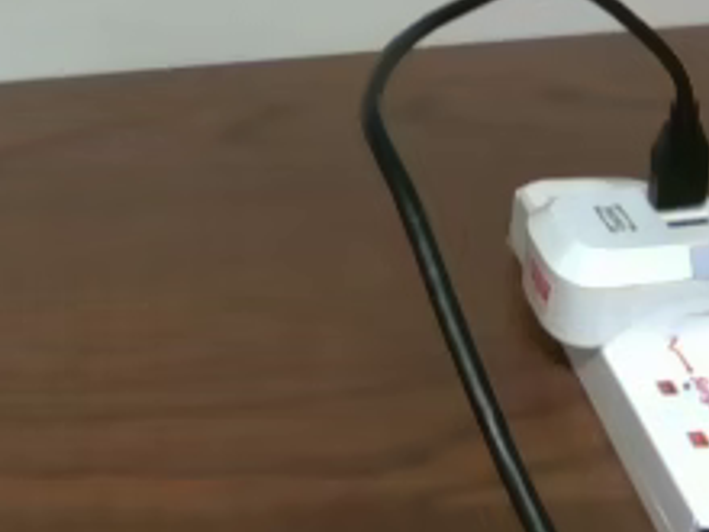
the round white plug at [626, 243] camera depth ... 13.8 in
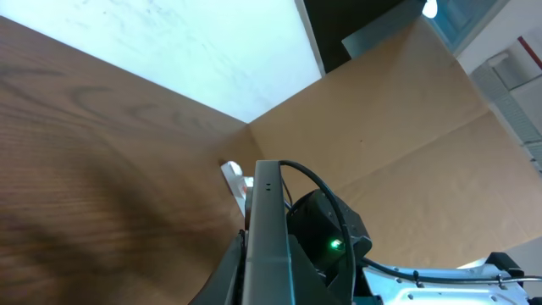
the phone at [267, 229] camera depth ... 3.3 in
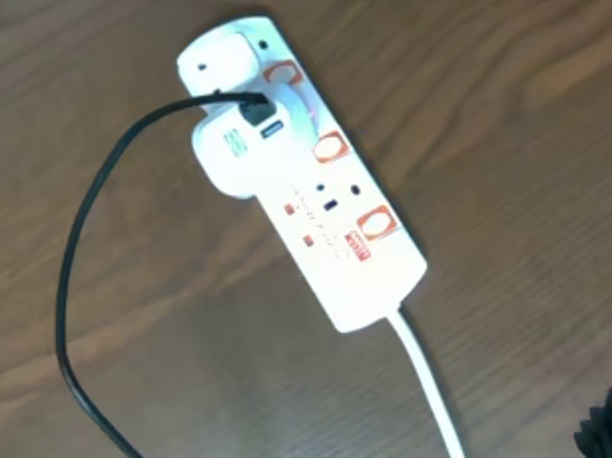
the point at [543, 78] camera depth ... 16.4 in
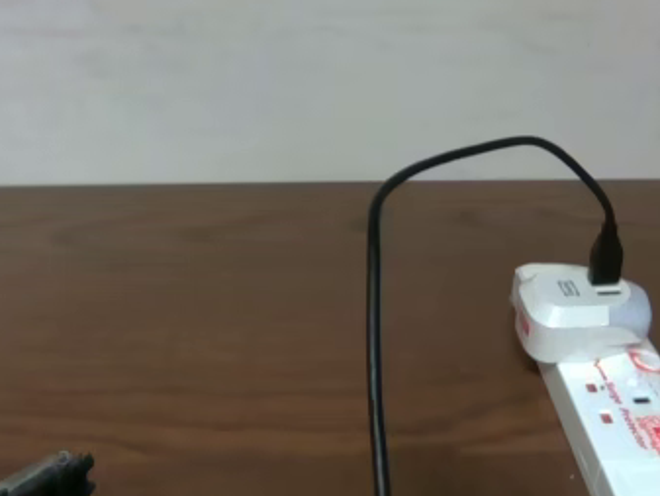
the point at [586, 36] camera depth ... 21.7 in
